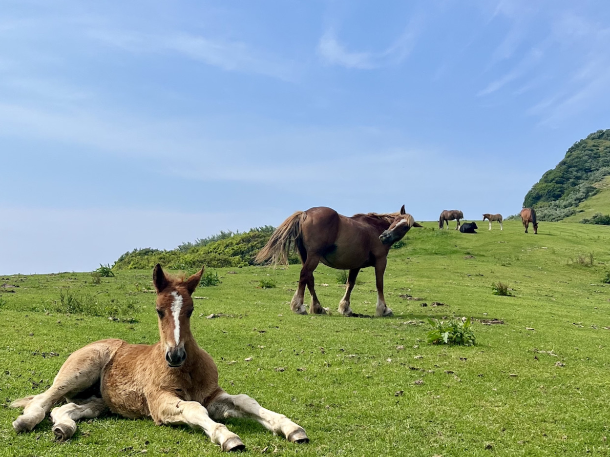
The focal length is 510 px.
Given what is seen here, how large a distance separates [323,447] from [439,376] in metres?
3.43

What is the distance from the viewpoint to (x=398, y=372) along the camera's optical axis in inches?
312

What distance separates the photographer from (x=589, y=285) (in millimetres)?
23778

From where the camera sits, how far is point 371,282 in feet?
74.5

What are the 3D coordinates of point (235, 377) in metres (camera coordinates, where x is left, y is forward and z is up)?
(1.06, 7.57, -2.26)

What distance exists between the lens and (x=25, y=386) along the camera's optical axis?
260 inches

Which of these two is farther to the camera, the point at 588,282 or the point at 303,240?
the point at 588,282

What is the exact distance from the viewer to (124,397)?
19.1 ft

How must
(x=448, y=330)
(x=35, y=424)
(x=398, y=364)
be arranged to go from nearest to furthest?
(x=35, y=424), (x=398, y=364), (x=448, y=330)

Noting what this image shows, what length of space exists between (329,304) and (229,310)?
3753 mm

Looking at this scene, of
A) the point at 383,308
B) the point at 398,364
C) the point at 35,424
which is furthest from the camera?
the point at 383,308

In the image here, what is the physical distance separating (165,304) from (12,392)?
273 centimetres

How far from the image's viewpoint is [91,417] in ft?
19.0

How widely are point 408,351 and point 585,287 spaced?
17.3m

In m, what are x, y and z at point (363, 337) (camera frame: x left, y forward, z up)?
(-1.21, 10.56, -2.29)

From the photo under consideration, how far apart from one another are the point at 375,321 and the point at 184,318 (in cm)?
826

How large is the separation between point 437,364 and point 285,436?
14.0 ft

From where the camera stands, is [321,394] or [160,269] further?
[321,394]

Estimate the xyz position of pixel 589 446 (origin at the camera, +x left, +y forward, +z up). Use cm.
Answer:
(-288, 512, -221)

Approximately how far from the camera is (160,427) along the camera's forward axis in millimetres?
5331

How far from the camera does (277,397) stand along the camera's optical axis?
21.6ft

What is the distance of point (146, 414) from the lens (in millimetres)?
5699
